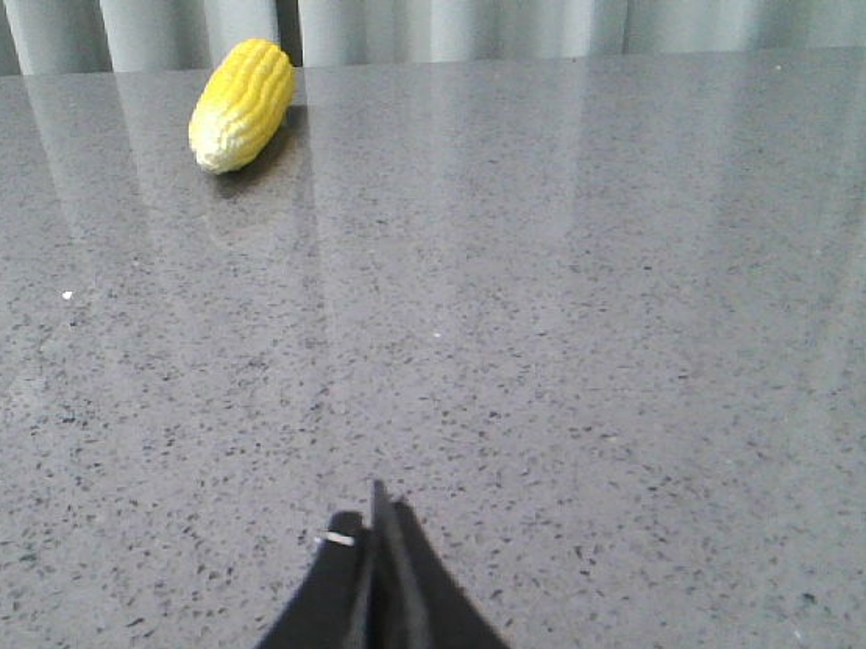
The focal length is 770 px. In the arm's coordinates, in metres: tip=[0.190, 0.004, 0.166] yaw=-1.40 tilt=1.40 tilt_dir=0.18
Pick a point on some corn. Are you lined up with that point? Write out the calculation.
Corn: pixel (241, 103)
Where the gripper would land if lowered straight down: below the picture
Gap right in the picture ≈ -0.074 m
Gap up in the picture ≈ 0.365 m
Picture right, in the arm's axes = (cos(yaw), sin(yaw)) = (cos(-1.40), sin(-1.40)) = (0.170, -0.985)
Picture up, in the arm's axes = (-sin(yaw), cos(yaw)) = (0.985, 0.170)
Move = gap right × picture right + gap up × picture up = -0.074 × (0.170, -0.985) + 0.365 × (0.985, 0.170) = (0.347, 0.135) m
Target = tip + move = (0.190, 0.004) + (0.347, 0.135) = (0.537, 0.139) m
Distance to move = √(0.347² + 0.135²) = 0.372 m
Lined up (within 0.02 m)? 0.372 ≥ 0.02, so no
